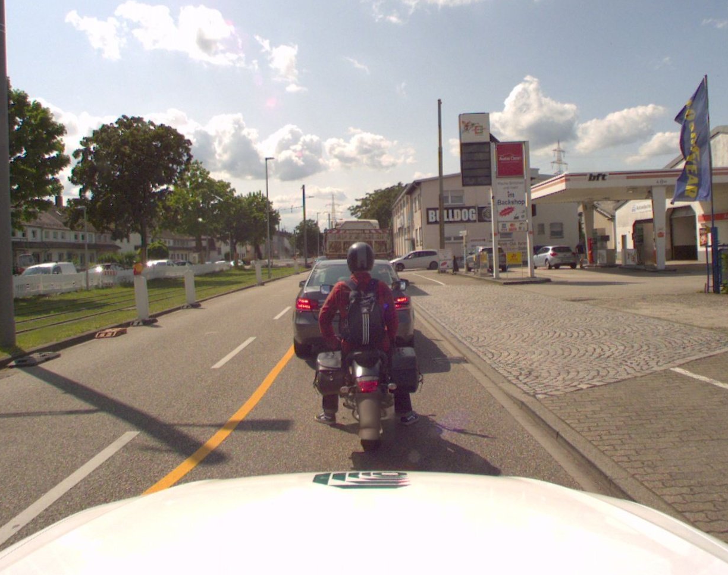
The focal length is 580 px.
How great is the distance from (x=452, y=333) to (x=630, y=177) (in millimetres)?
21753

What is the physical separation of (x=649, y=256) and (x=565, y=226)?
3060cm

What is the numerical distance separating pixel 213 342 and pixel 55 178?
19535 mm

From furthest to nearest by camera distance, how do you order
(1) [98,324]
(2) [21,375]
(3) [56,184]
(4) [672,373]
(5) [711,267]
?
(3) [56,184] → (5) [711,267] → (1) [98,324] → (2) [21,375] → (4) [672,373]

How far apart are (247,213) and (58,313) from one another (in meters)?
55.5

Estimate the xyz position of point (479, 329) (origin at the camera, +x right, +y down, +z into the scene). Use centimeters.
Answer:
(217, 76, 1110)

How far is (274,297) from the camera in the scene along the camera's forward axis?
68.6 feet

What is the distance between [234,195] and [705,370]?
184ft

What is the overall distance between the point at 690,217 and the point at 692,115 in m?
29.2

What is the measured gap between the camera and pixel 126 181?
38.6m

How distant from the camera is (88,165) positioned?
127 feet

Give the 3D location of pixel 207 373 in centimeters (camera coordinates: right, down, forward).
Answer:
(-211, 112, 774)

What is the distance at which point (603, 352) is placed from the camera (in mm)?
8159

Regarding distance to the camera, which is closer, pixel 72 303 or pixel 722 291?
pixel 722 291

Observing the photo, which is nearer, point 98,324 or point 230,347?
point 230,347

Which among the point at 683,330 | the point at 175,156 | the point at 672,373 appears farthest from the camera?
the point at 175,156

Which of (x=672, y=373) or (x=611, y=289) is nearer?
(x=672, y=373)

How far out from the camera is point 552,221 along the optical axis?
5957 centimetres

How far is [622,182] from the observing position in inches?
1114

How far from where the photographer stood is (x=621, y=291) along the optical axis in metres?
18.3

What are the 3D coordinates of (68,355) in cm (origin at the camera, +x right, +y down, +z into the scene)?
(-518, 117, 1008)

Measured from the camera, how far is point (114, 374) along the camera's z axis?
25.9 feet

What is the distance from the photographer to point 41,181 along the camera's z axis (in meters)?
24.8
